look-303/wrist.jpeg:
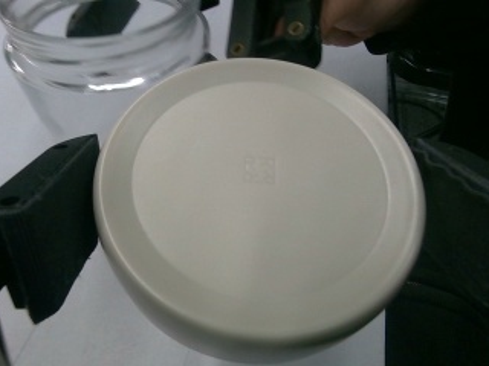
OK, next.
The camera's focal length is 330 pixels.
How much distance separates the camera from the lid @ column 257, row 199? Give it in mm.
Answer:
83 millimetres
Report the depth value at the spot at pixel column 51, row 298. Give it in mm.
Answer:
71 millimetres
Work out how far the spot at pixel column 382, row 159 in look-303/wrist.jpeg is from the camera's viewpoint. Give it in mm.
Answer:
88 millimetres
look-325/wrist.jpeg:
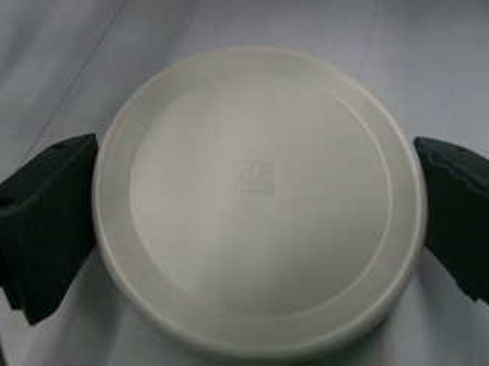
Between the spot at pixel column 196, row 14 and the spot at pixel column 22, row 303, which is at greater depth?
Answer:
the spot at pixel column 196, row 14
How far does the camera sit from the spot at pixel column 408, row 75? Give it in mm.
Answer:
121 millimetres
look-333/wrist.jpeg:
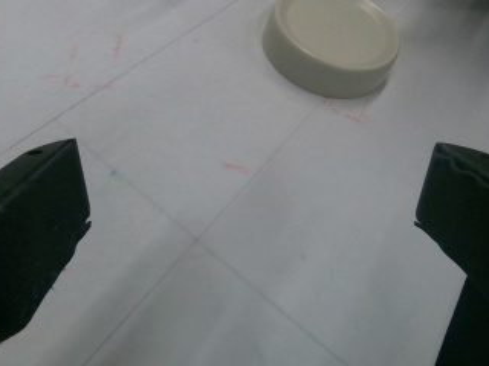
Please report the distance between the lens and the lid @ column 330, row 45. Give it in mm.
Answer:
194 millimetres
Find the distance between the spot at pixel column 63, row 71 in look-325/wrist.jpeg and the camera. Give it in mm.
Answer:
113 millimetres
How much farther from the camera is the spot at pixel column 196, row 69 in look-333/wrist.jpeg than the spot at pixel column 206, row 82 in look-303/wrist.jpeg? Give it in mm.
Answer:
93 millimetres
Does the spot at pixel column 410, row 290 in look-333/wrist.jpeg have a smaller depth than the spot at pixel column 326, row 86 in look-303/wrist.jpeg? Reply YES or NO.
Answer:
NO
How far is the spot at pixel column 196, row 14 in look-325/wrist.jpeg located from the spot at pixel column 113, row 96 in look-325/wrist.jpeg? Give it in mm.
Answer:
46 millimetres
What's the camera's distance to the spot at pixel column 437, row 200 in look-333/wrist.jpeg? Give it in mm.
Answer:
80 millimetres
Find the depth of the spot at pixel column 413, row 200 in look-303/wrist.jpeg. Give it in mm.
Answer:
82 millimetres
